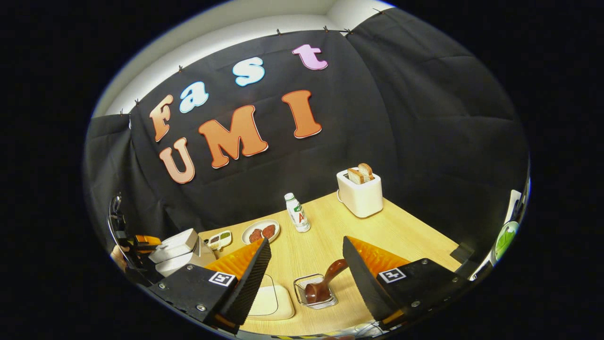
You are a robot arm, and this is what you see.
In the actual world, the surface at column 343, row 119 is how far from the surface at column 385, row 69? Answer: 49.6 centimeters
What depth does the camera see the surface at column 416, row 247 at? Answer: 29.3 centimeters
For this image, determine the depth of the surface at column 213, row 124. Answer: 69.7 centimeters
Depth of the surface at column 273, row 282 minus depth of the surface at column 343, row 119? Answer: -44.5 centimeters
